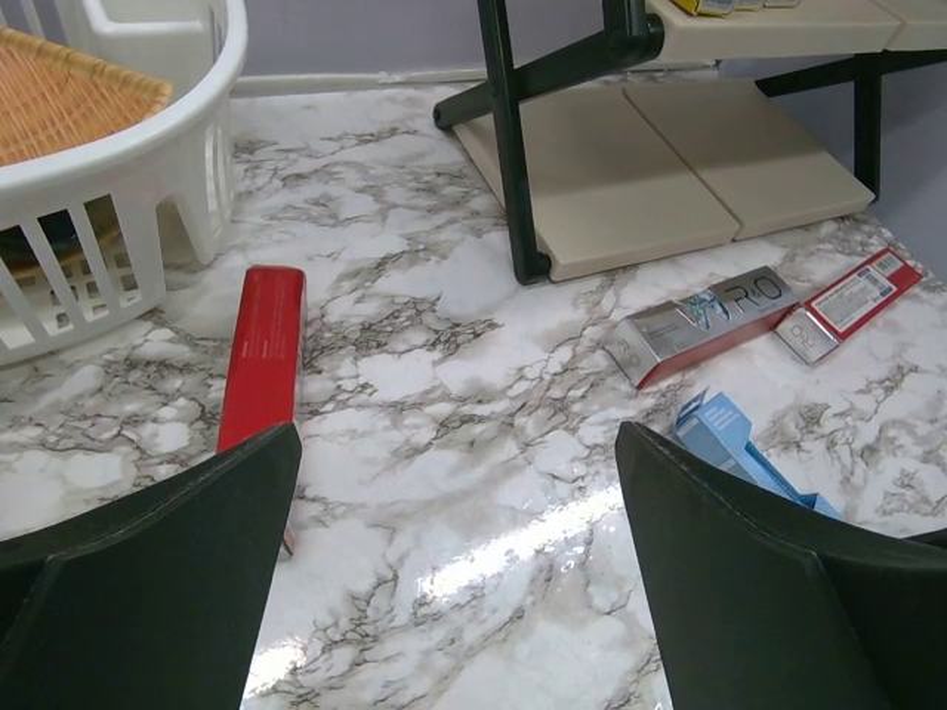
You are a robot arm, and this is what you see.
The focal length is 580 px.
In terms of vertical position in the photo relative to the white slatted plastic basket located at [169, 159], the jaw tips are further down.
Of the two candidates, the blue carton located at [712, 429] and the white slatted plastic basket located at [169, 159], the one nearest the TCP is the white slatted plastic basket.
